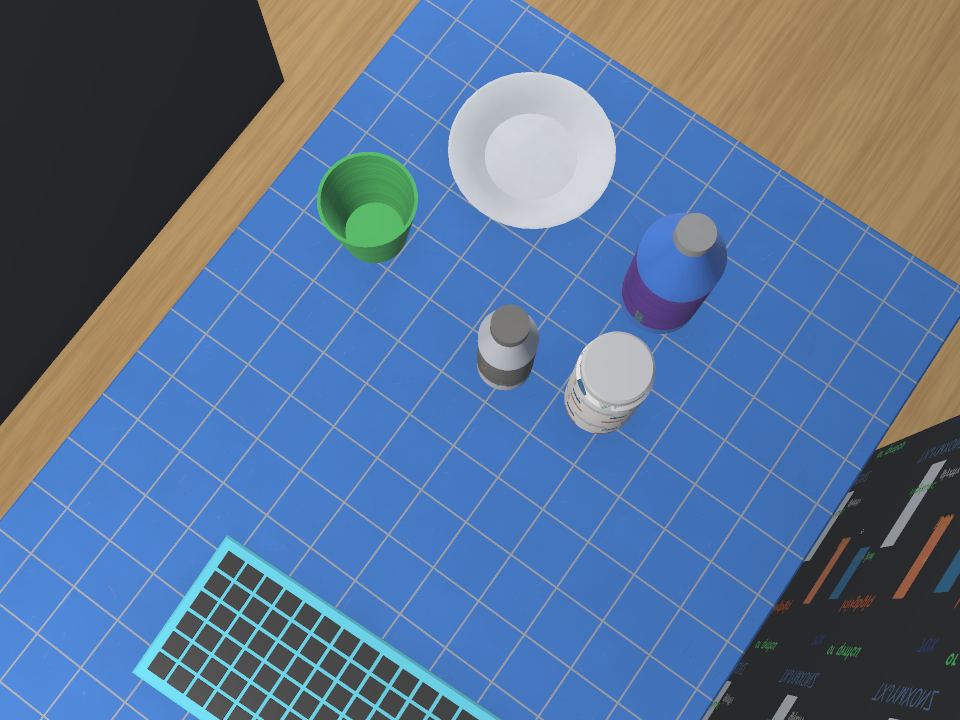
Estimate how far from the lens the bottle at (506, 347) is. [inches] Digits only. -> 34
The spot at (784, 604): how much farther than the spot at (661, 222) in inches? Digits only. -> 22
the camera and the plate at (532, 150) less than 31 in apart? -> Nope
which of the jar at (609, 382) and the spot at (478, 138) does the camera see from farther away -> spot at (478, 138)
